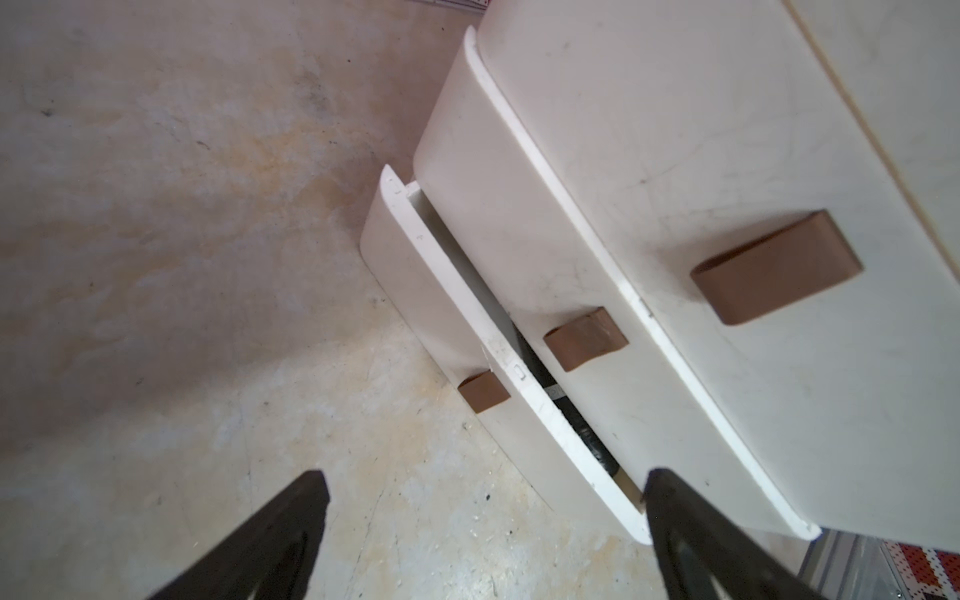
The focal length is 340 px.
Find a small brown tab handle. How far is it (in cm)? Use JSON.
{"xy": [588, 338], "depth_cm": 16.1}
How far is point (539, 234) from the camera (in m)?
0.16
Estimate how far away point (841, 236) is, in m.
0.09
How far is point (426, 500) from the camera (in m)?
0.22
